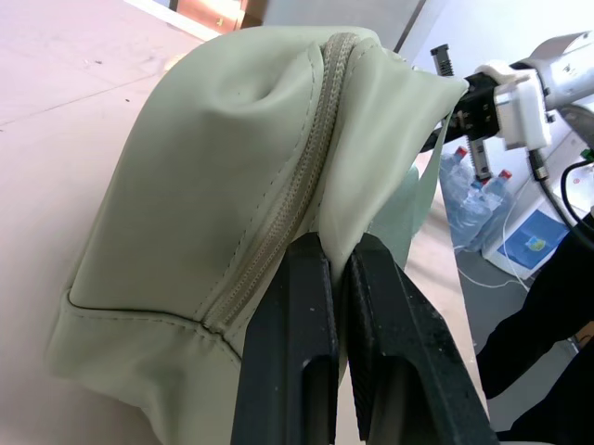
**Question:** When you look at this photo, can you tell me which of the two, the point at (192, 357) or the point at (558, 77), is positioned farther away from the camera that took it?
**Answer:** The point at (558, 77) lies farther out.

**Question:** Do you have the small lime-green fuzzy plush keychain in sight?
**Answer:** No

